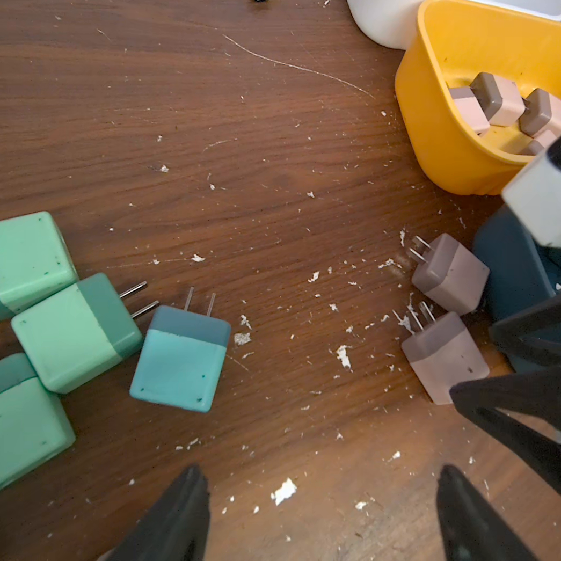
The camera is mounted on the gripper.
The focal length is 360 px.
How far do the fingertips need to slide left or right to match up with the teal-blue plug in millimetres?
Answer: Left by 71 millimetres
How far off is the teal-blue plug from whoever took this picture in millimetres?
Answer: Approx. 189 millimetres
